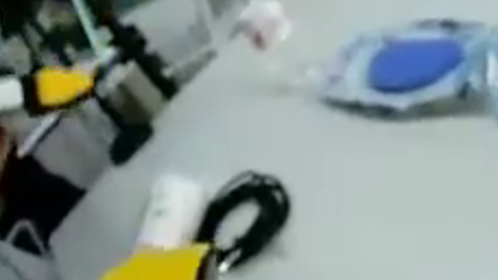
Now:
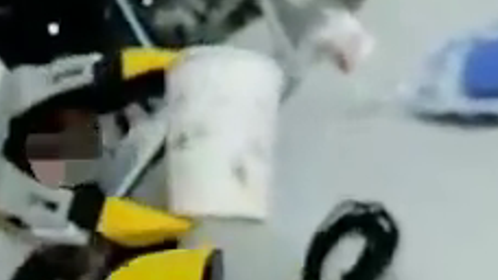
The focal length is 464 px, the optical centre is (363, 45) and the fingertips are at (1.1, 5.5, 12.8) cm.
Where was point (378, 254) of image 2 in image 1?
[270, 224]
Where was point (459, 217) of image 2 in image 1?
[348, 199]
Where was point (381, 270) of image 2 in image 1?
[270, 238]
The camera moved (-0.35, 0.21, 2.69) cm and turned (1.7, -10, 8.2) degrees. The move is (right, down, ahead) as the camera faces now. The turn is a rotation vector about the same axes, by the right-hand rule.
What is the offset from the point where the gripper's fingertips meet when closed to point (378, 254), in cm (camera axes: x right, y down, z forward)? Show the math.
In image 1: (270, 224)
Lens distortion: too large to triangulate
Depth ≈ 33.7 cm
Right of the camera ≈ 1.2 cm
Down from the camera ≈ 16.4 cm
From the fingertips = (right, down, depth) − fingertips = (1.2, 16.4, 33.7) − (1.1, 5.5, 12.8) = (0.1, 10.9, 20.9) cm
Between the fingers? no
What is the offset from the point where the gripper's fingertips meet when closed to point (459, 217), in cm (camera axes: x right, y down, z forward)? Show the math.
In image 1: (348, 199)
Lens distortion: too large to triangulate
Depth ≈ 32.3 cm
Right of the camera ≈ 7.1 cm
Down from the camera ≈ 12.8 cm
From the fingertips = (right, down, depth) − fingertips = (7.1, 12.8, 32.3) − (1.1, 5.5, 12.8) = (6.0, 7.3, 19.5) cm
Between the fingers? no
